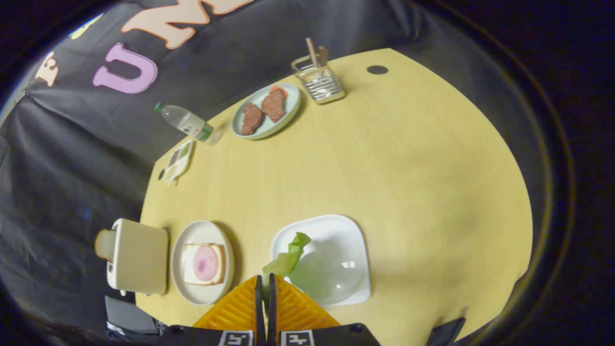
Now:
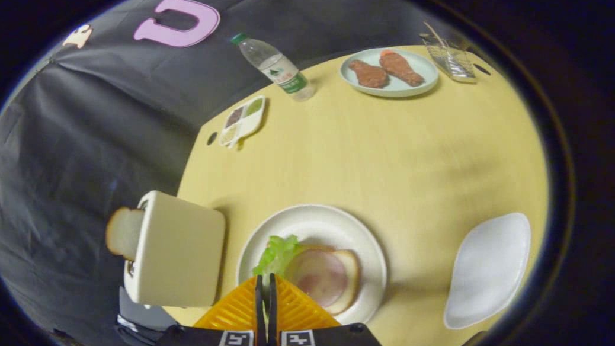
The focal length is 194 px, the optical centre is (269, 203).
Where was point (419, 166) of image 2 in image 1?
[263, 190]
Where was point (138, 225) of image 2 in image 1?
[114, 241]
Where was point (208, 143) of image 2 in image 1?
[159, 178]
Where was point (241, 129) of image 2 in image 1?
[176, 169]
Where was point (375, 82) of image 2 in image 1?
[250, 127]
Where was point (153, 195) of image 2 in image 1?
[121, 222]
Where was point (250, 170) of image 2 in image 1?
[181, 201]
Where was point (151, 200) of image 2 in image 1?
[119, 226]
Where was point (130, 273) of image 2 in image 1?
[111, 273]
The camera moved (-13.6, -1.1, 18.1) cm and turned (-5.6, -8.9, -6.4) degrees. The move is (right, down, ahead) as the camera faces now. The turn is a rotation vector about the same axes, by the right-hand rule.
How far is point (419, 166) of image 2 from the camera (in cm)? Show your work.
In image 1: (263, 190)
Lens distortion: too large to triangulate
Depth ≈ 18.6 cm
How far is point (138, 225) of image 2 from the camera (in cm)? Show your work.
In image 1: (114, 241)
Lens distortion: too large to triangulate
Depth ≈ 26.8 cm
